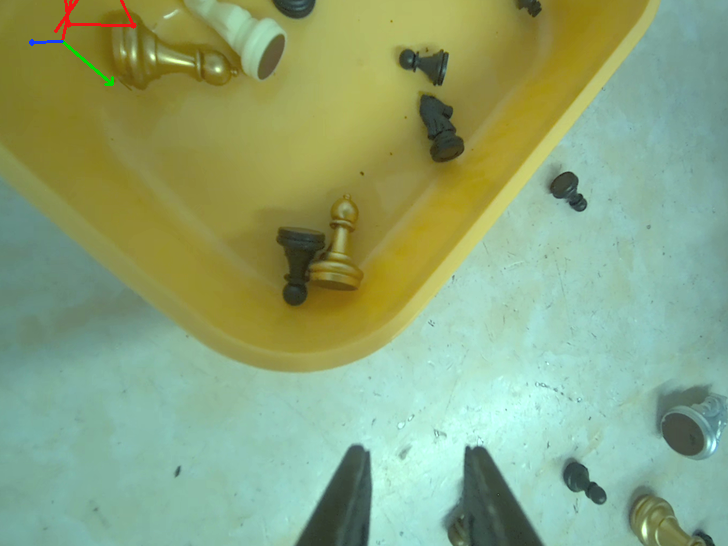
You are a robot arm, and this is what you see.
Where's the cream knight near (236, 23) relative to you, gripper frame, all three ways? 6.9 centimetres left; 9.8 centimetres up; 10.9 centimetres forward.
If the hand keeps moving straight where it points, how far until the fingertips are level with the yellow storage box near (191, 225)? 8.3 centimetres.
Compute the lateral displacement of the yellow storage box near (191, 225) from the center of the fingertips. 9.2 centimetres left.
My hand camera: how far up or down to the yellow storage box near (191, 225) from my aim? 2.5 centimetres up.
